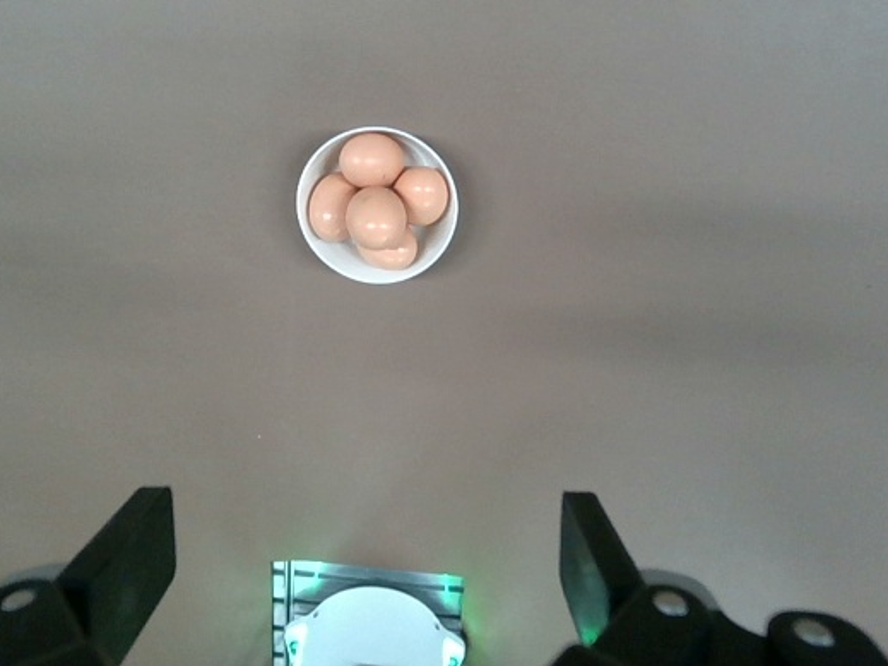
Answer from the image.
Determine the vertical component, in the gripper camera image, of the topmost egg seen at (375, 213)'s offset from the gripper's pointing line.

up 6.1 cm

Quick one: depth of the topmost egg seen at (375, 213)?

45.8 cm

